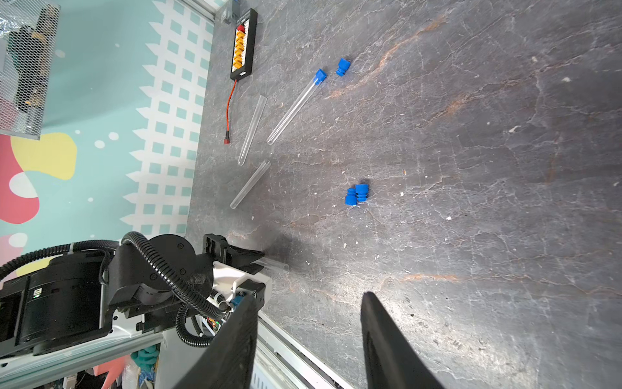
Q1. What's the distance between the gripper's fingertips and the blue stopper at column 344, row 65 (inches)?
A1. 12.8in

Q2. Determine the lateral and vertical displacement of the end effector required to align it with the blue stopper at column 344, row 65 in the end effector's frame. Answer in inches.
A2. Right by 2.1in and up by 3.8in

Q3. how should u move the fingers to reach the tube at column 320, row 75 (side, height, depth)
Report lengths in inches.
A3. Right by 0.8in, up by 3.3in and forward by 13.2in

